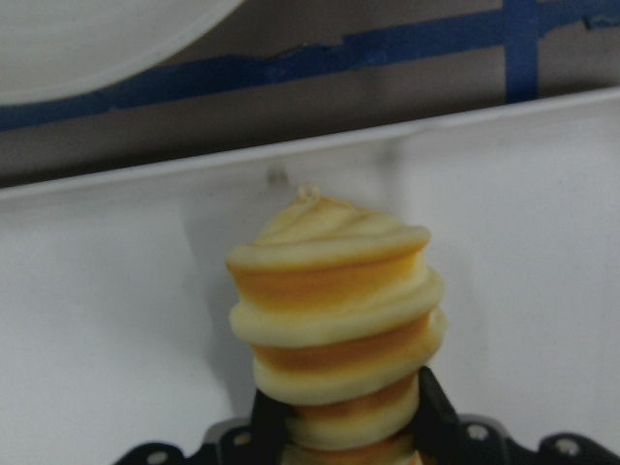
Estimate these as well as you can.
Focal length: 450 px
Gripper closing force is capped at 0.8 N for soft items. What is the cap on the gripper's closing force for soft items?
0.8 N

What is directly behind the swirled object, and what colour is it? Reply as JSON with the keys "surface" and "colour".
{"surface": "smooth tray-like surface with a raised rim", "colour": "white"}

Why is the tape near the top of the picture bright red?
The tape isn't red; it is blue.

Which sits closer to the camera, pixel [597, 431] or pixel [34, 101], in this frame?
Pixel [34, 101]

What distance separates pixel [223, 67] from the camera?
0.132 m

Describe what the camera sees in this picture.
A black gripper at the bottom edge holds a cream and golden-brown object with a swirled shape, like a soft-serve ice cream or a twisted pastry. It is over a plain white surface with a raised rim. Beyond the rim there is a grey surface with strips of blue tape, and part of a round white item shows in the top left corner.

Work out which of the point at [335, 311] and pixel [480, 225] is closer to the camera.
The point at [335, 311]

